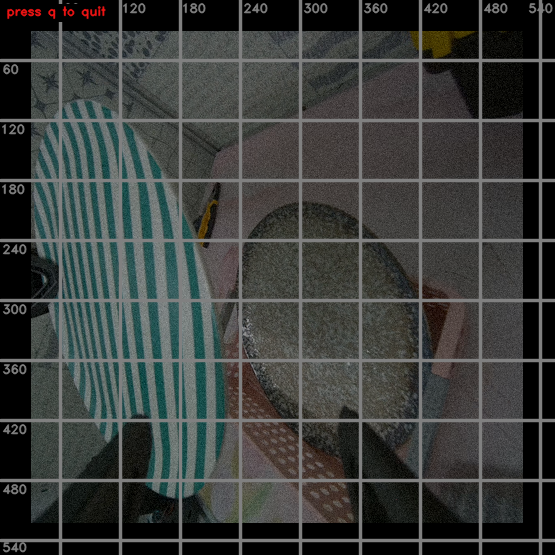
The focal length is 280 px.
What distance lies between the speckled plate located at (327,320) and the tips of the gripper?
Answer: 9.8 in
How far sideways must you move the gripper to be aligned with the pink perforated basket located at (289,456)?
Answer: right by 2.1 in
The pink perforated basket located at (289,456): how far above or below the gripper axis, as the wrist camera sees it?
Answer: down by 8.9 in
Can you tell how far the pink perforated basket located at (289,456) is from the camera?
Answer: 12.3 in
